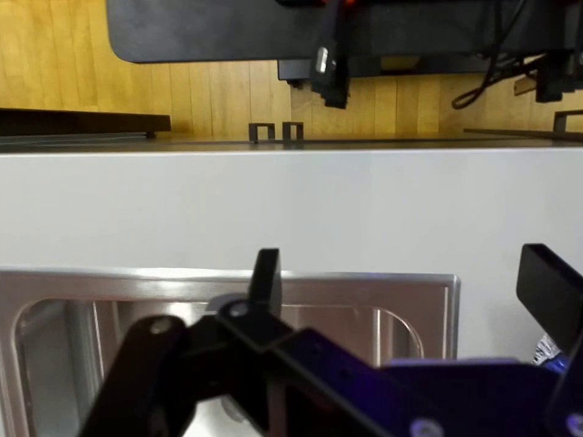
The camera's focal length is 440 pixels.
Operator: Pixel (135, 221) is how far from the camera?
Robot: About 0.44 m
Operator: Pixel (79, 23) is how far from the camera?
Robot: About 1.35 m
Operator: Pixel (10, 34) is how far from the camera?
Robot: About 1.39 m
